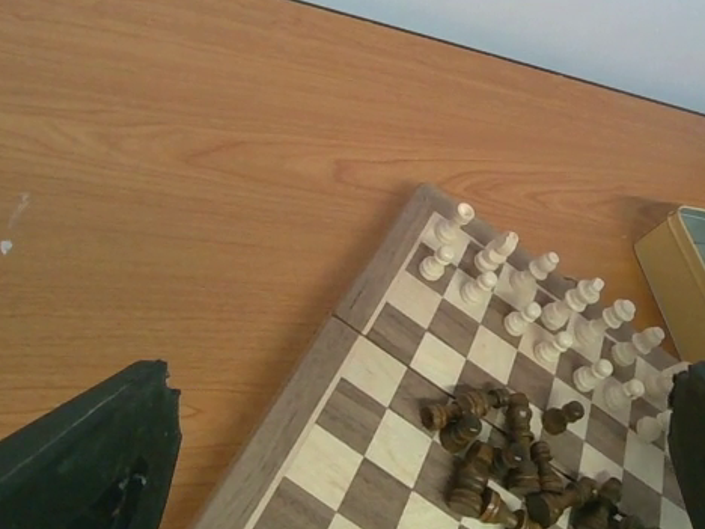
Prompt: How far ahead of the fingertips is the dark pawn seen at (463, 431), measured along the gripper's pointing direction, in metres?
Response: roughly 0.156 m

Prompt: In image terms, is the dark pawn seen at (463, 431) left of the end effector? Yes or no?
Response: no

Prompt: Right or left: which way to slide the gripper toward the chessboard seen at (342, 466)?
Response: left

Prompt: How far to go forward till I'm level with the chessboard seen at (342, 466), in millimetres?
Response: roughly 136 mm

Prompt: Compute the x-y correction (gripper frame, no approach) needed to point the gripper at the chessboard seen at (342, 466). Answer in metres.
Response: 0.040 m to the left, then 0.179 m down

